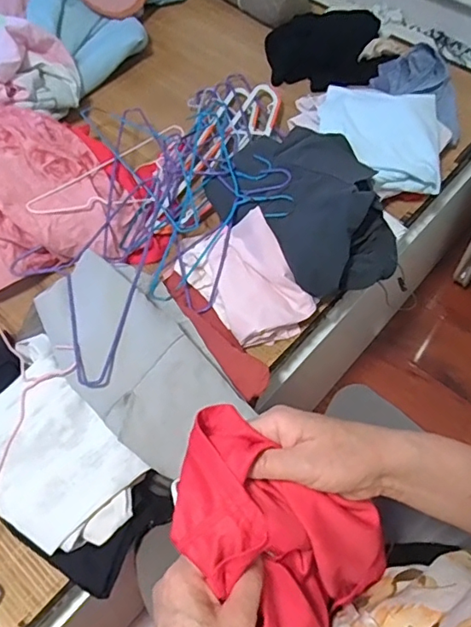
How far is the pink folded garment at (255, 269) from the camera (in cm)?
81.3
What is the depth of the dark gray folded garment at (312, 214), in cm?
85.9
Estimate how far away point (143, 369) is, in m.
0.675
